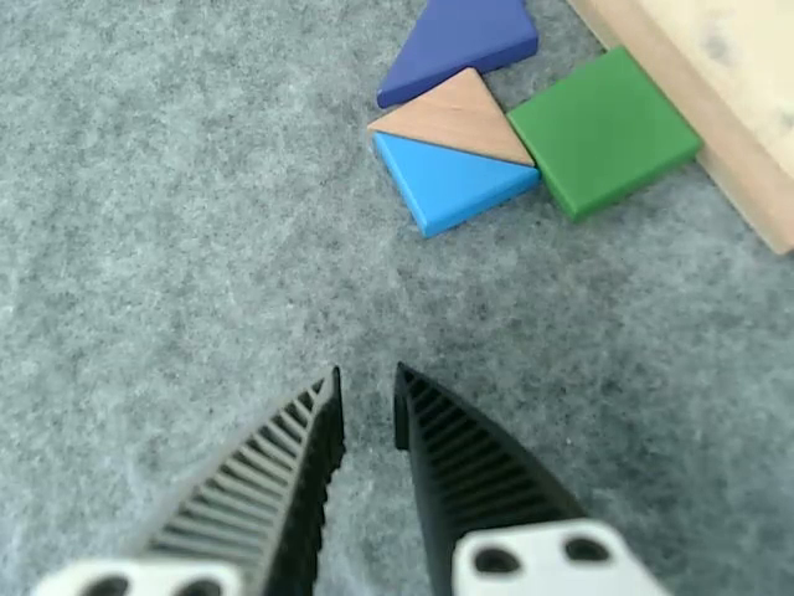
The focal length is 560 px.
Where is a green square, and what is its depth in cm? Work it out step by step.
Position in the image: (601, 129)
Opposite edges: (539, 168), (663, 95)
Apparent span = √((663 − 539)² + (168 − 95)²) = 144 px
True span ≈ 3.7 cm
Distance = focal length × true span ÷ apparent span = 560 × 3.7 ÷ 144 = 14.4 cm
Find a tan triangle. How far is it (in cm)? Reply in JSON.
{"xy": [452, 117], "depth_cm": 15.5}
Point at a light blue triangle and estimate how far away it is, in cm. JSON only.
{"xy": [449, 180], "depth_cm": 15.1}
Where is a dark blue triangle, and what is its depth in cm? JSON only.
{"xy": [462, 36], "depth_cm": 16.2}
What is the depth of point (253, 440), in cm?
10.4
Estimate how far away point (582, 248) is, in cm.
15.1
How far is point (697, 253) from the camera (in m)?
0.146
